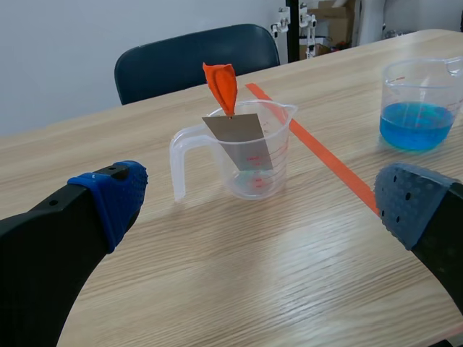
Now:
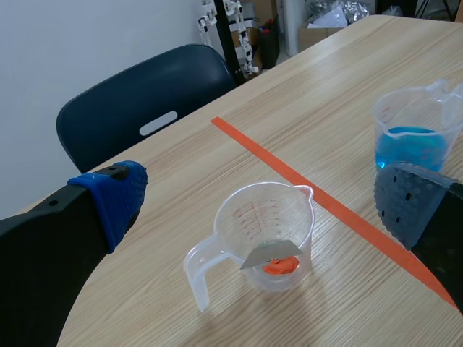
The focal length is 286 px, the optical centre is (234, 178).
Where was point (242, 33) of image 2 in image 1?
[310, 47]
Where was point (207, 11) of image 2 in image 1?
[282, 19]
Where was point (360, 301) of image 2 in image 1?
[317, 222]
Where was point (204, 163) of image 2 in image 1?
hidden
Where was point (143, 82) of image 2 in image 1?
[199, 48]
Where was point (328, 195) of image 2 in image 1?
[323, 147]
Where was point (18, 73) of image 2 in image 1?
[102, 29]
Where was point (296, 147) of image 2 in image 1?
[312, 111]
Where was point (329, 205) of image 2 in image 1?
[322, 154]
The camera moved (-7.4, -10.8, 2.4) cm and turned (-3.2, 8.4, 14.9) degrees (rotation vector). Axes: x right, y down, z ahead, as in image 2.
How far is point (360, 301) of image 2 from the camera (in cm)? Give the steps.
Same point in image 1: (317, 222)
Lens distortion: small
Corrected for the turn = (317, 222) rotated by (3.2, -8.4, -14.9) degrees = (279, 188)
Parallax in y = 188 - 301 = -113 px
Pixels from centre = 188 - 178 = 10 px
Depth = (focal length × move down - pixels from centre × move ahead) / parallax = (286 × (-10.8) - 10 × 2.4) / (-113) = (-3088.8 - 24) / (-113) = -3112.8 / (-113) = 27.5 cm
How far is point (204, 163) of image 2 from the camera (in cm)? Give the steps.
Same point in image 1: hidden, so can't triangulate
Depth ≈ 47.8 cm
